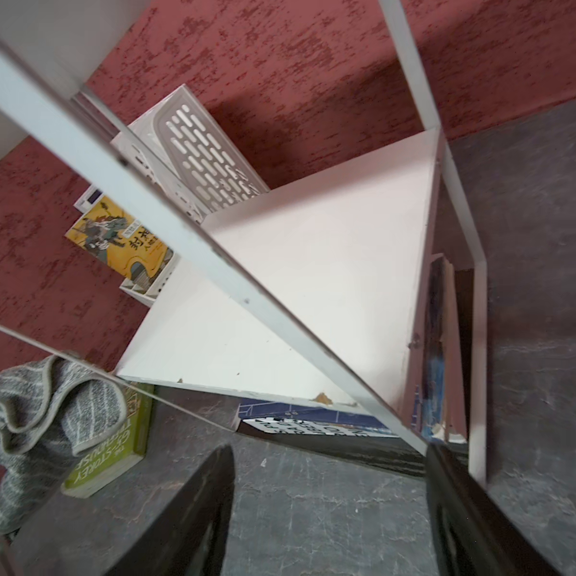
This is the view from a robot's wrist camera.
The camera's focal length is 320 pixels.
Please estimate the fingertips' distance from the cloth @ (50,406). I need it in metres. Return JSON. Answer: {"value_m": 0.341}
